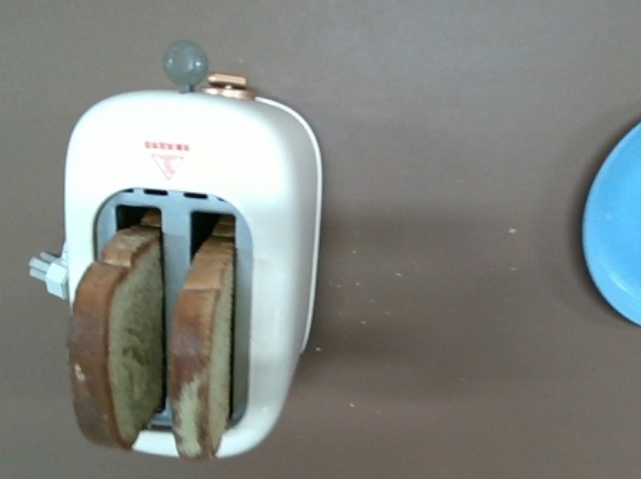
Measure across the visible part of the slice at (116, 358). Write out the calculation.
Physical size ≈ 10.8 cm
Edges: (116, 234), (116, 445)
Size in the image = 445 - 234 = 211 px
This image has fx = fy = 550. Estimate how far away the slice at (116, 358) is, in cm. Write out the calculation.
Distance from the camera = focal length · physical size / size in the image = 550 · 10.8 / 211 = 28.2 cm
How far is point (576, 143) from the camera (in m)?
0.45
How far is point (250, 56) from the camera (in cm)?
42.8
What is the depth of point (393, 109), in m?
0.44
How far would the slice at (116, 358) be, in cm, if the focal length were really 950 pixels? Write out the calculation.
Distance from the camera = focal length · physical size / size in the image = 950 · 10.8 / 211 = 48.6 cm
